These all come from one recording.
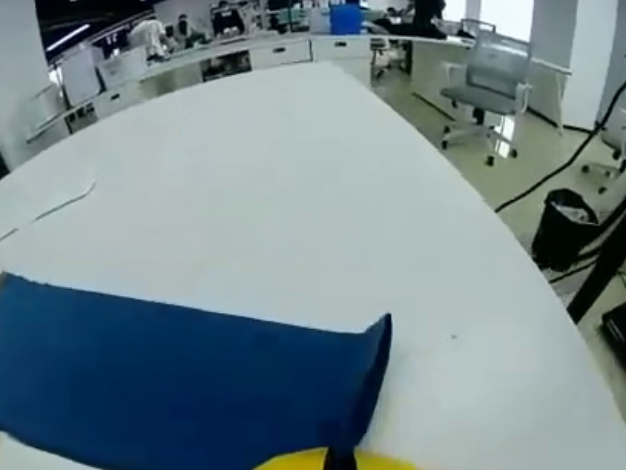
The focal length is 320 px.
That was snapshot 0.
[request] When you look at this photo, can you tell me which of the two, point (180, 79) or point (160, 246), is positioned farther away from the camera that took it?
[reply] point (180, 79)
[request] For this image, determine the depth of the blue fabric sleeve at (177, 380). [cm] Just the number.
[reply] 14.5
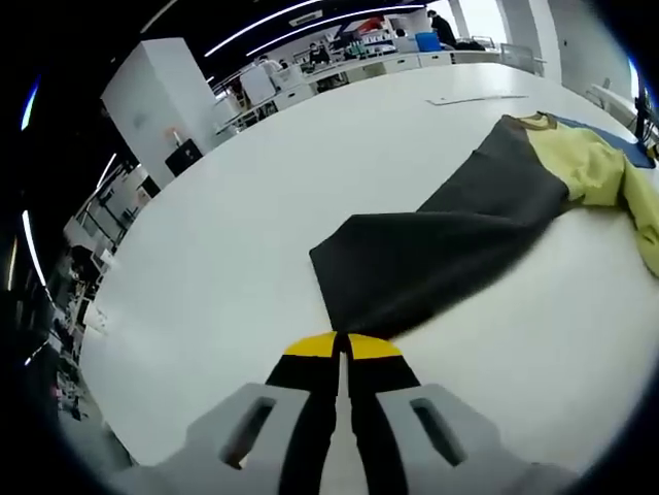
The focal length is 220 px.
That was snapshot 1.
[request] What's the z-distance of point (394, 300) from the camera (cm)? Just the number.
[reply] 13.9
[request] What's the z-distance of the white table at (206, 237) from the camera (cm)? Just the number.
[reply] 34.4
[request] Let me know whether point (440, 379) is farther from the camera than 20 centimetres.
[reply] No.
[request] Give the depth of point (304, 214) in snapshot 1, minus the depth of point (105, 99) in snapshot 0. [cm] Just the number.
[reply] -154.1
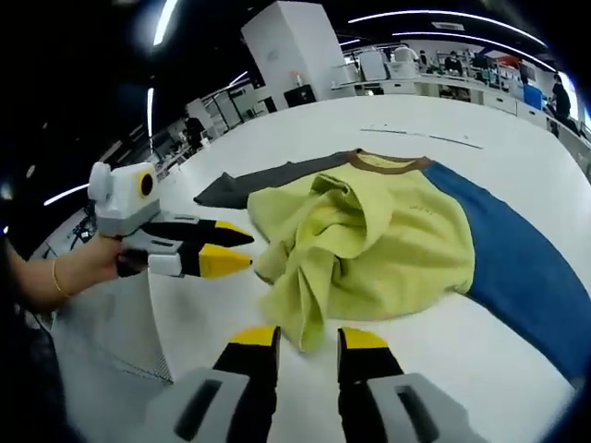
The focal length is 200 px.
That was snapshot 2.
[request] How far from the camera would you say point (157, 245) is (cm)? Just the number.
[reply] 13.5
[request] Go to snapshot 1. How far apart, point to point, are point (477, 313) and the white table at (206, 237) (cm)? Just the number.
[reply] 40.7
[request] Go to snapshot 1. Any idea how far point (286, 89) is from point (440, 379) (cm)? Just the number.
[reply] 236.9
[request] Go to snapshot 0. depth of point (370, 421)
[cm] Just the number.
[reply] 12.6
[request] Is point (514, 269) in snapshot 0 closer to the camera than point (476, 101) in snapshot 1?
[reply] Yes.
